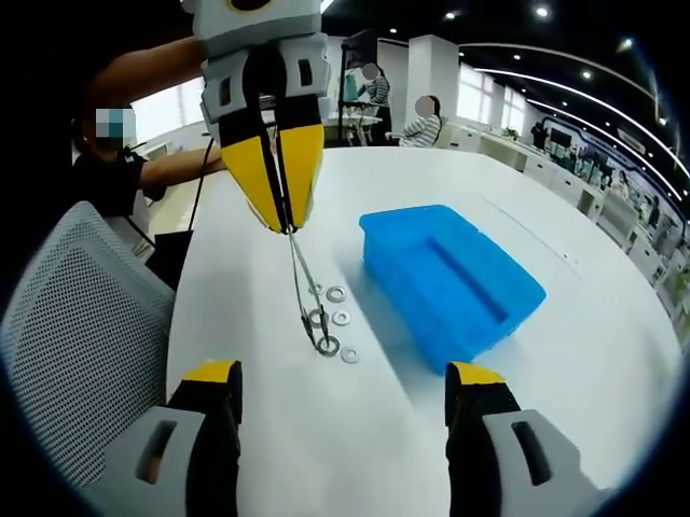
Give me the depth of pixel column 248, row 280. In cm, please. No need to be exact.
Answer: Roughly 23 centimetres.
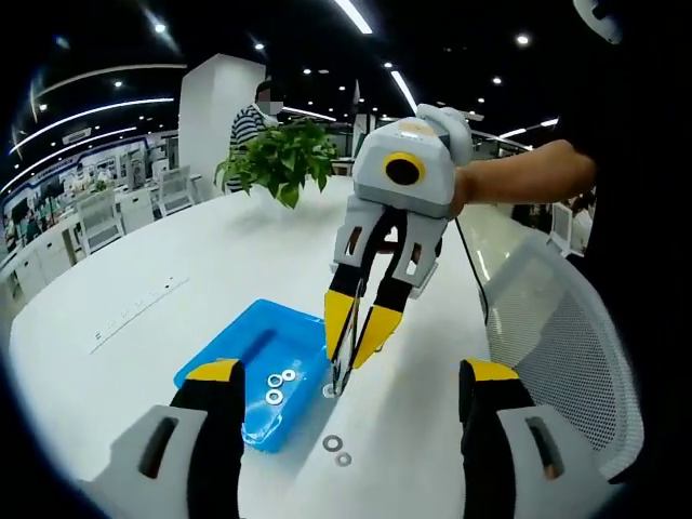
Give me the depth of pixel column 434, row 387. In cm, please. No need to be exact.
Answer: Roughly 23 centimetres.
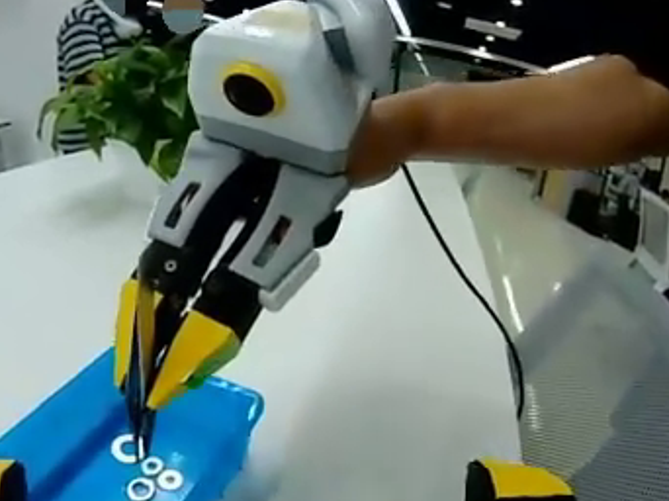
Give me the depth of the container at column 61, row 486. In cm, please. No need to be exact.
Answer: Roughly 19 centimetres.
